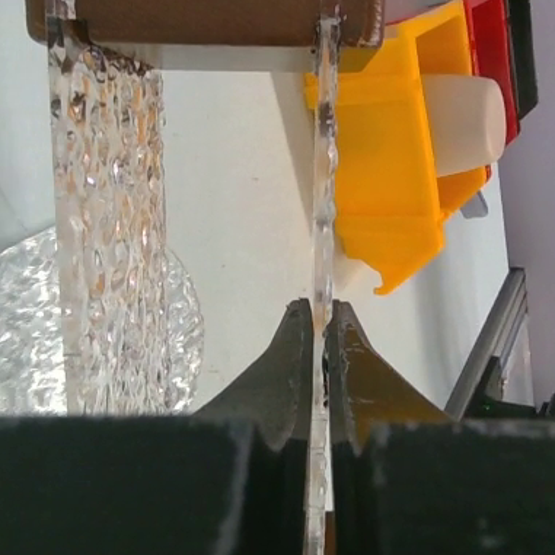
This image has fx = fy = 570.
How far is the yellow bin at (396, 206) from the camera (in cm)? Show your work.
Actual size ~ 15.3 cm
Edge pixels: (389, 28), (419, 268)
Apparent size = sqrt((419 - 389)**2 + (268 - 28)**2) = 242 px
Depth = focal length * actual size / apparent size = 570 * 15.3 / 242 = 36.0 cm
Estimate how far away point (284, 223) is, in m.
0.345
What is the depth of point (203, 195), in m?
0.283
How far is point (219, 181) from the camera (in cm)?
29.3
